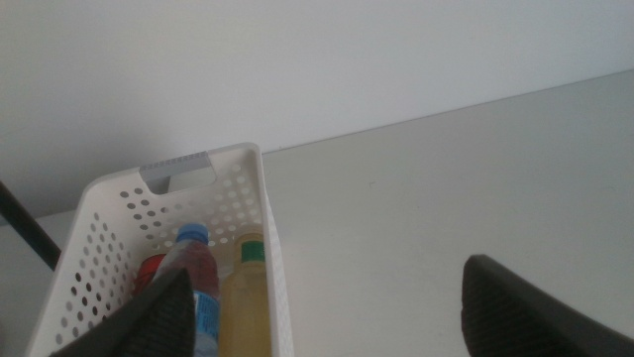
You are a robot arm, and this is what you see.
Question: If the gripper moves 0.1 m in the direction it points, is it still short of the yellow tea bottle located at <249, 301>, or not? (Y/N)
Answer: Y

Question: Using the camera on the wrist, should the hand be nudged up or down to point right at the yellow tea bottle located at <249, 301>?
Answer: Aiming the end effector at the yellow tea bottle located at <249, 301> requires, in the camera image, a move down.

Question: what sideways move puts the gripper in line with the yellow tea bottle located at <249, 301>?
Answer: The off-center distance of the yellow tea bottle located at <249, 301> from the gripper centerline is 0.07 m to the left.

